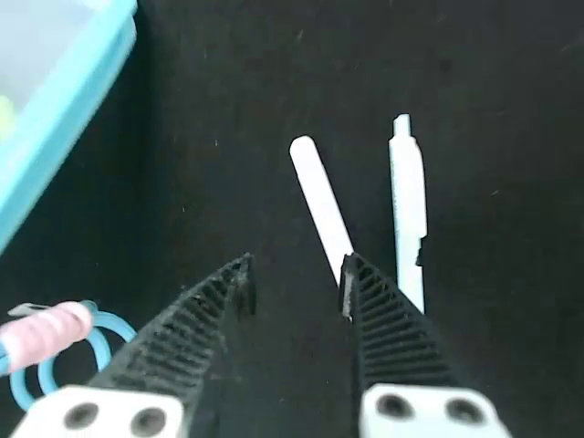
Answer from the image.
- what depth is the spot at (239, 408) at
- roughly 20.5 cm
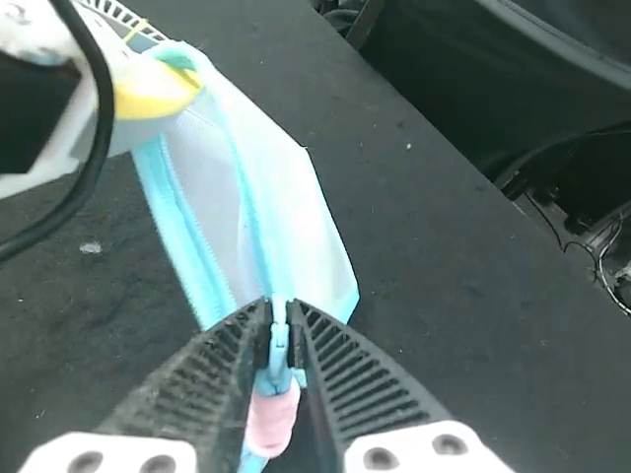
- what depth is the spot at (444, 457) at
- roughly 7.5 cm
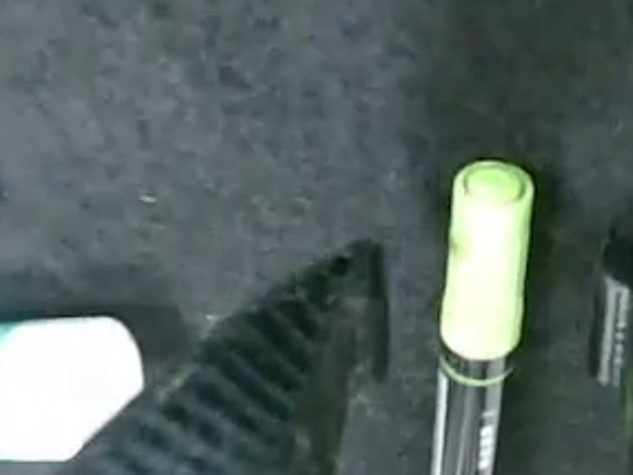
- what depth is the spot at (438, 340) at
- roughly 13.9 cm
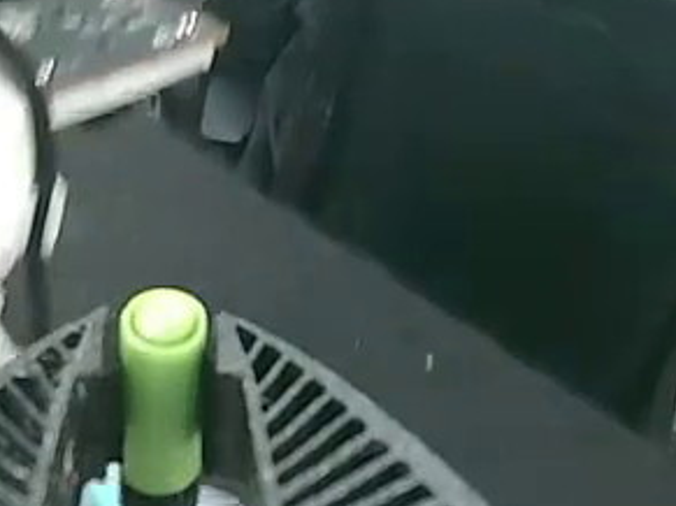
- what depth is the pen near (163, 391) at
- roughly 12.6 cm
